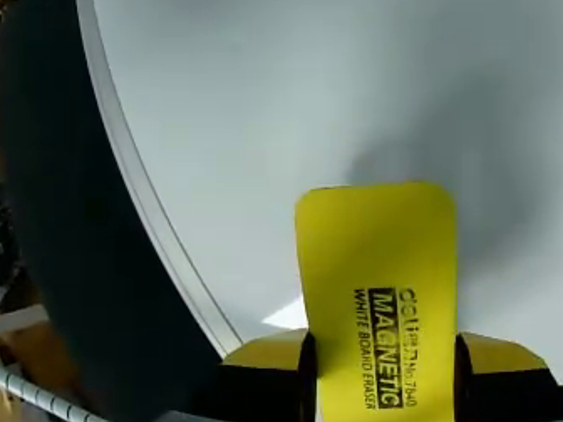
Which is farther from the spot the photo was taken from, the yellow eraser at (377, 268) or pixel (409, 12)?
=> Pixel (409, 12) sits farther back.
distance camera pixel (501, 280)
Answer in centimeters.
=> Somewhere near 14.6 cm.
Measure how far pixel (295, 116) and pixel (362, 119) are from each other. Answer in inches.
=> It's about 1.3 in.
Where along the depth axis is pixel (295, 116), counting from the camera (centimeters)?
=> I'd say 17.3 cm.
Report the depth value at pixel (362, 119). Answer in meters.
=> Around 0.164 m.
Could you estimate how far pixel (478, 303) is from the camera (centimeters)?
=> It's roughly 15.0 cm from the lens.
